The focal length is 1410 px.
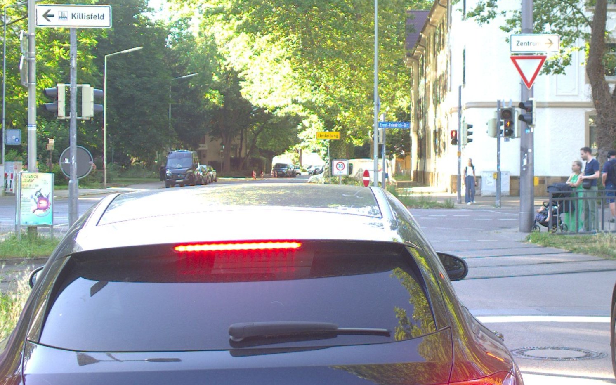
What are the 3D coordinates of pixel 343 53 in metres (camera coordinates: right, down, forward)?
(1.55, -6.03, 61.69)

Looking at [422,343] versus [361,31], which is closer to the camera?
[422,343]

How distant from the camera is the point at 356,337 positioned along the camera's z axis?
386 cm

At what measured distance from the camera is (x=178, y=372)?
3.74m

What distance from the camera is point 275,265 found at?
410 centimetres

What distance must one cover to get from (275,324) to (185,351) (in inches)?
10.0

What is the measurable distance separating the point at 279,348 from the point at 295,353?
0.05 meters

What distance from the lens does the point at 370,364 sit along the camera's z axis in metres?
3.74

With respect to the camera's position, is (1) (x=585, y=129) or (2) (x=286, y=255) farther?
(1) (x=585, y=129)

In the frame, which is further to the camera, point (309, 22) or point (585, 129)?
point (309, 22)

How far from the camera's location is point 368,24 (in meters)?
64.2

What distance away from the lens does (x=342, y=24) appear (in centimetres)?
6194

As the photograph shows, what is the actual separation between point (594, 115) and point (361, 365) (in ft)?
183

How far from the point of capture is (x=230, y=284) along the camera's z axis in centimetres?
405

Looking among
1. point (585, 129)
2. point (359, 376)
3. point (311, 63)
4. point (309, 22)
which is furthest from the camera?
point (311, 63)

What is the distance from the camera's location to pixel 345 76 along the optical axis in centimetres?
7497

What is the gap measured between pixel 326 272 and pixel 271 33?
6605 centimetres

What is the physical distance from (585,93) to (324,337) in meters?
55.6

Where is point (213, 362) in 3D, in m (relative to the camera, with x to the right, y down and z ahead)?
(-0.25, 0.45, 3.74)

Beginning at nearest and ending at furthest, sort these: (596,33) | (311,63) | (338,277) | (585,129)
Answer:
(338,277), (596,33), (585,129), (311,63)

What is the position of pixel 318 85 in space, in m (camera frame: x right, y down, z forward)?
(0.55, -5.65, 74.95)

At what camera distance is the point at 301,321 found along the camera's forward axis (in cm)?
386

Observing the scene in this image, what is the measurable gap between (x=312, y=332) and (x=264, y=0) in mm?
58884
